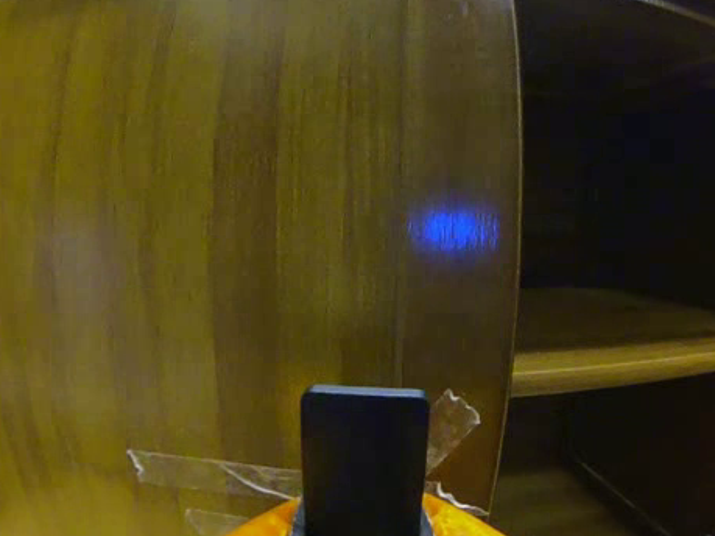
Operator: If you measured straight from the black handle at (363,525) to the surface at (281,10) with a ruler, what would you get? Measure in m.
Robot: 0.18
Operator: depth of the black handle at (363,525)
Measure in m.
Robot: 0.11
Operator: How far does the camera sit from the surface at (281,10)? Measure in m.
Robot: 0.14
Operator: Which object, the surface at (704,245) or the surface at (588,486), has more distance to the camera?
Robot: surface at (588,486)
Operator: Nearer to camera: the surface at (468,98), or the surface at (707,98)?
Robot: surface at (468,98)
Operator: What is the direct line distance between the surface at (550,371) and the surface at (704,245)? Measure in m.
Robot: 0.28
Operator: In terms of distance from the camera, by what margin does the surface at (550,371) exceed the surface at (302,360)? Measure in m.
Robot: 0.04
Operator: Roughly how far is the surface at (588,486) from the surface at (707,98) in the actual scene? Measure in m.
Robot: 0.49
